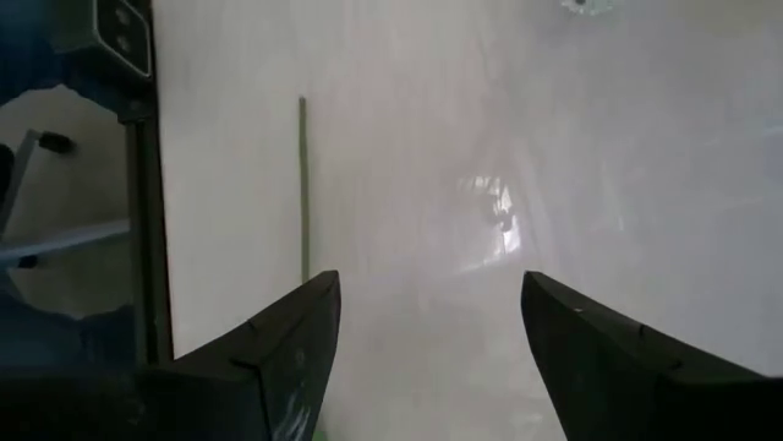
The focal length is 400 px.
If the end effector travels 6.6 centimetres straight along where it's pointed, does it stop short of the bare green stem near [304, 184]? yes
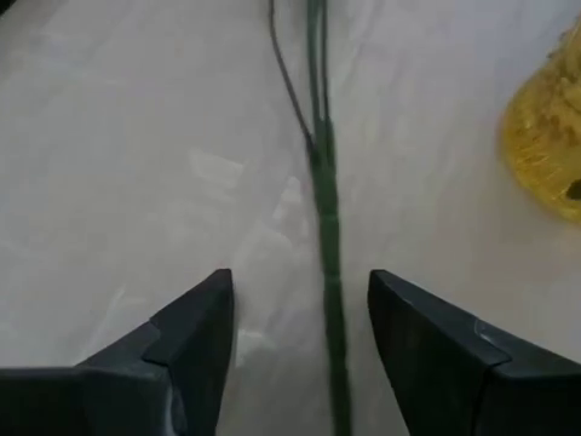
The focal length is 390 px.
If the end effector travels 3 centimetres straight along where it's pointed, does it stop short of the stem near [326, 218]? no
